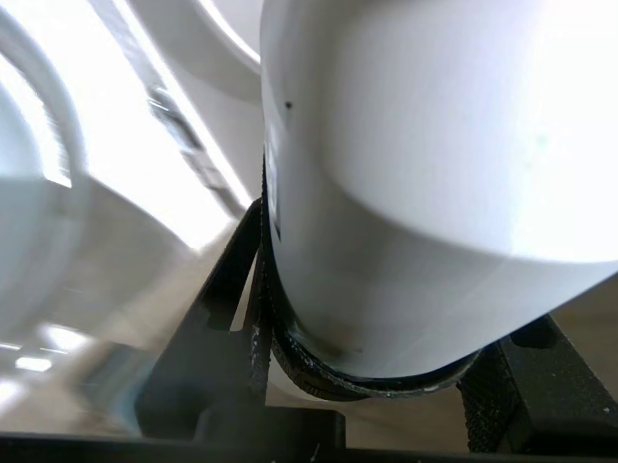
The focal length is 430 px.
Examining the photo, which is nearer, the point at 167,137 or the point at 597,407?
the point at 597,407

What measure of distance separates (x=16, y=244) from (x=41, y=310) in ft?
0.323

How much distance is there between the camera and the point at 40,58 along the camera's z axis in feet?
1.068

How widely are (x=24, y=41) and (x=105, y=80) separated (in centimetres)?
5.7

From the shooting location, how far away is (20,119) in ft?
1.236

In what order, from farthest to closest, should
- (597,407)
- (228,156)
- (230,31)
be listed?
(228,156)
(230,31)
(597,407)

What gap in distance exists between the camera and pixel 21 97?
14.32 inches

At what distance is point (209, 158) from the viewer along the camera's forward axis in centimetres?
38.5

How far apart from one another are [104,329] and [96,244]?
70 millimetres

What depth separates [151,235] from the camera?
14.80 inches

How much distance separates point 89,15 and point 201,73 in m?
0.102

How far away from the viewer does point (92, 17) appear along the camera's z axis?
13.26 inches

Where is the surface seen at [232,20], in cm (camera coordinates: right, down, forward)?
(-5.2, -14.6, 29.3)

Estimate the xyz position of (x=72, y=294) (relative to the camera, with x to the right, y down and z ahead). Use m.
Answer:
(-0.183, 0.049, 0.333)

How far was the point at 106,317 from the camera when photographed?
352 millimetres

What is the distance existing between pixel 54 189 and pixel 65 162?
0.028m

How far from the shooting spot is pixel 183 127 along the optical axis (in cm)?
37.3

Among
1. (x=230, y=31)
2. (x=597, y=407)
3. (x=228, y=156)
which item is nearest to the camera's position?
(x=597, y=407)

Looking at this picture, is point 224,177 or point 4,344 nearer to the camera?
point 4,344

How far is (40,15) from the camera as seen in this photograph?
31.3cm

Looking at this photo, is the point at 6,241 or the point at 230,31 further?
the point at 6,241

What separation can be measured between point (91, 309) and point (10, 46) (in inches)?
8.34

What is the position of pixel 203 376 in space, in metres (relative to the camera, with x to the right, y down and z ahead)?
(-0.018, 0.024, 0.072)
